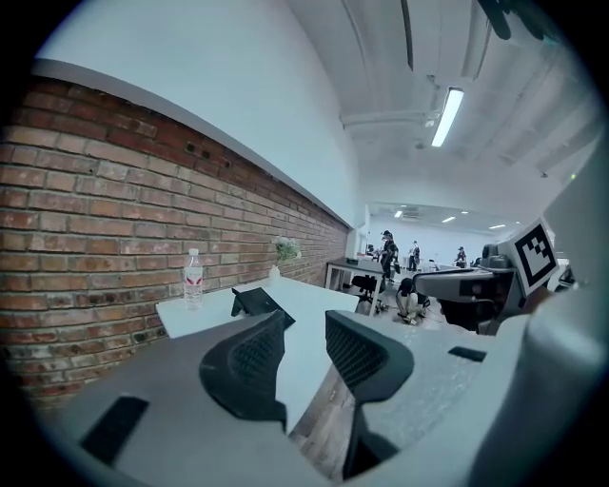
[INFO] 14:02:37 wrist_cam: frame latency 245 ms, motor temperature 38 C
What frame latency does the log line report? The log line reports a frame latency of 245 ms.
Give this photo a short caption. Gripper facing a white table by a brick wall
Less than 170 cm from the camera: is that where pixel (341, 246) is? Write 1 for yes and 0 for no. 0
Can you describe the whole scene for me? A gripper with two dark, textured fingers points towards a white table holding a clear bottle, a dark angled object and a small vase of flowers. A brick wall with a white upper section runs along the left. On the right, a bright open room with ceiling lights stretches back, with desks, equipment and several dark figures in the distance.
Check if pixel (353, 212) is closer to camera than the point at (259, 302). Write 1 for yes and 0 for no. 0
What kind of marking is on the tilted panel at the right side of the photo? It has a blocky black and white square pattern, like a fiducial marker.
